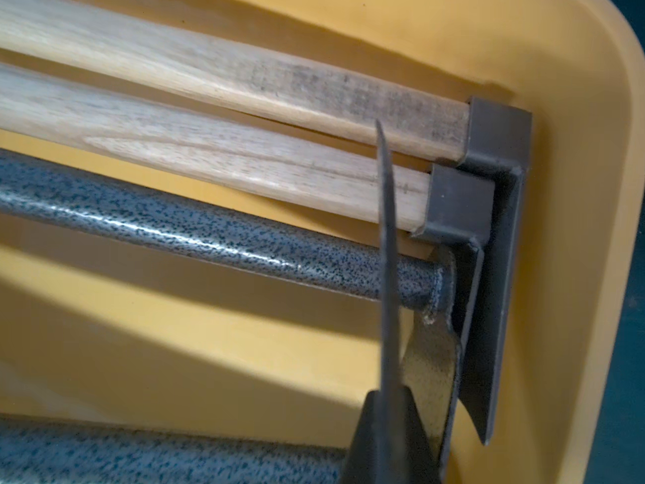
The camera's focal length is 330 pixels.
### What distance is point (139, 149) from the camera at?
Looks like 14.5cm.

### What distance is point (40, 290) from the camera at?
Looks like 19.7cm.

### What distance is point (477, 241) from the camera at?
Looks like 13.4cm.

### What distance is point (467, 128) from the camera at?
Looks like 14.0cm.

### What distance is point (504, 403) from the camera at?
Looks like 12.5cm.

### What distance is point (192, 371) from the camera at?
Looks like 18.1cm.

